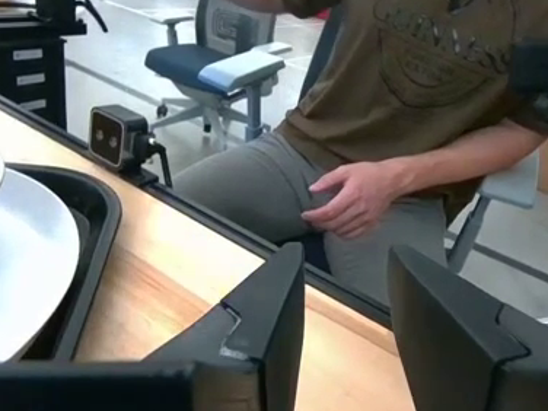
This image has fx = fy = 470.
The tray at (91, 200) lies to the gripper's left.
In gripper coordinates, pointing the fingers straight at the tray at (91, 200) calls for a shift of 6.8 in to the left and 3.1 in down.
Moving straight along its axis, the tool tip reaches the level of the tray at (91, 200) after 9.1 in.
